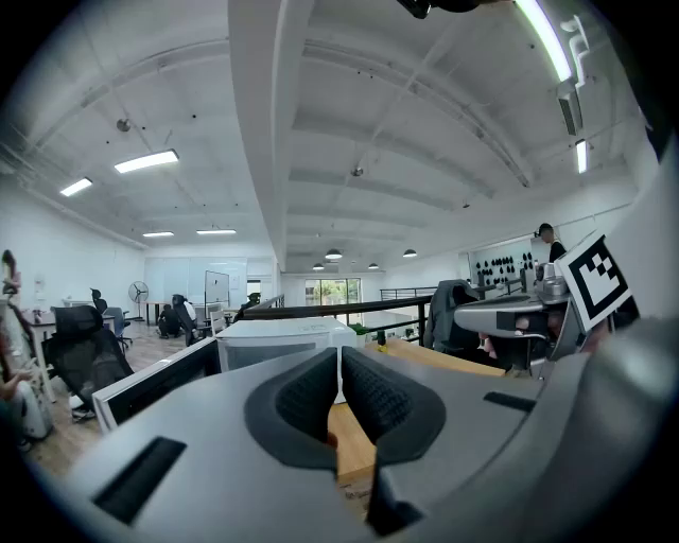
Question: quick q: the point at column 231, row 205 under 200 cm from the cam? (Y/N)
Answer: N.

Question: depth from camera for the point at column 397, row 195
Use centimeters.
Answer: 447.8

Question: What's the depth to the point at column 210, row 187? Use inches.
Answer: 123.9

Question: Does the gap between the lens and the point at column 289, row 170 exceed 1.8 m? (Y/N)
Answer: Y.

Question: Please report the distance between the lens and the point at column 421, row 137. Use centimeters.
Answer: 235.5

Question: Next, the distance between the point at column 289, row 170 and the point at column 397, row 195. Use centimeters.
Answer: 317.4

